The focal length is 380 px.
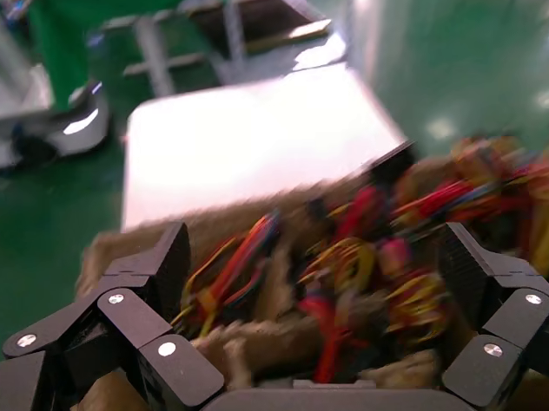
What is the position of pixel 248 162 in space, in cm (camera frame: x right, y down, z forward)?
(-5.6, -9.3, 82.4)

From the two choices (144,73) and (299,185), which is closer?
(299,185)

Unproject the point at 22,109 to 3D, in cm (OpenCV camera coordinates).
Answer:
(-116.2, -44.2, 178.0)

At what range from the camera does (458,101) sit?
190.2 cm

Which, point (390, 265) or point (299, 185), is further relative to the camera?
point (299, 185)

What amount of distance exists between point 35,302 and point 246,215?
151.2 centimetres

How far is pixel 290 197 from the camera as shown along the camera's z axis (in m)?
0.346

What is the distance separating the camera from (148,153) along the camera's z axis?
34.71 inches

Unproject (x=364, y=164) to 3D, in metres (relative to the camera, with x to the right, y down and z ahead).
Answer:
(0.186, -0.085, 0.779)

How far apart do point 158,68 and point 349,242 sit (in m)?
1.584

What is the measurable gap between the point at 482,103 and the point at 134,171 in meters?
1.746

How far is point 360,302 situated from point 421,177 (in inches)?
5.13

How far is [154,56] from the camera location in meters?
1.627

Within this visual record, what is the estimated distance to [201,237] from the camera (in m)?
0.358

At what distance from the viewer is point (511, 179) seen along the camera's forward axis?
0.303 metres

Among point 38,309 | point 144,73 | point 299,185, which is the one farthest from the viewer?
point 144,73

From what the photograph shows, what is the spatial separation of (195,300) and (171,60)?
245.8 centimetres

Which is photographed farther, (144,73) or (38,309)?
(144,73)

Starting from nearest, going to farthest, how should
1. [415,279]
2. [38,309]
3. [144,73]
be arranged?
[415,279] < [38,309] < [144,73]

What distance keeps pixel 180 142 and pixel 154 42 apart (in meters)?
0.918

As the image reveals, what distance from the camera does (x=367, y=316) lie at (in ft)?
0.993

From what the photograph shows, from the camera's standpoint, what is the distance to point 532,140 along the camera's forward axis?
1.625m

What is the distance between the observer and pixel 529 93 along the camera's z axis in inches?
73.05
